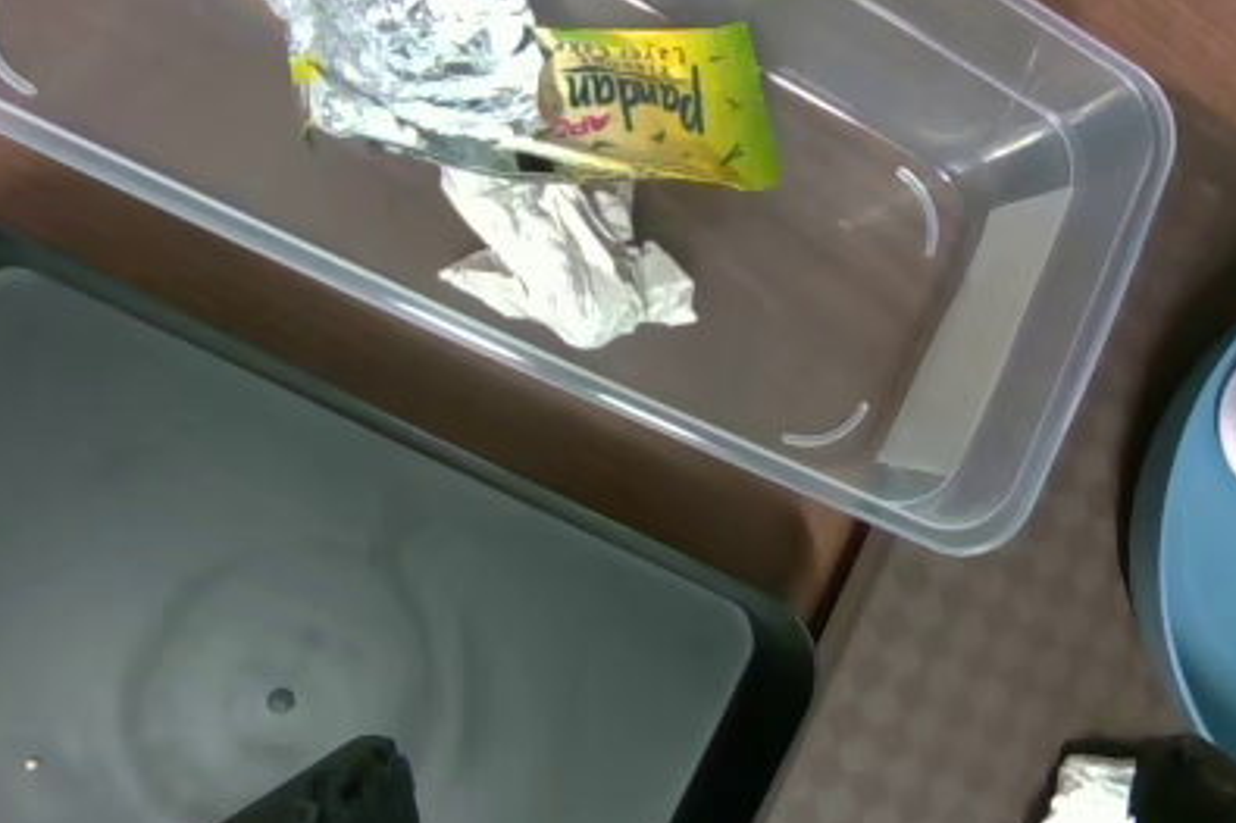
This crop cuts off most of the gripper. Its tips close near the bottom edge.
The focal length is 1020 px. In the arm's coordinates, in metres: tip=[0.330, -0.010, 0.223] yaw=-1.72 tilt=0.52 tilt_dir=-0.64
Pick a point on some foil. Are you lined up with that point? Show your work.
Foil: pixel (564, 273)
Going straight down, the gripper lands at: (572, 535)
Error right in the picture ≈ -0.006 m
Error up in the picture ≈ 0.076 m
Picture right, in the arm's axes = (cos(yaw), sin(yaw)) = (cos(-1.72), sin(-1.72)) = (-0.149, -0.989)
Picture up, in the arm's axes = (-sin(yaw), cos(yaw)) = (0.989, -0.149)
Move = error right * picture right + error up * picture up = -0.006 * (-0.149, -0.989) + 0.076 * (0.989, -0.149) = (0.076, -0.005) m
Goal = tip + move = (0.330, -0.010) + (0.076, -0.005) = (0.406, -0.015) m
Distance to move = sqrt(0.076^2 + (-0.005)^2) = 0.076 m
Lined up (within 0.02 m)? 0.076 >= 0.02, so no
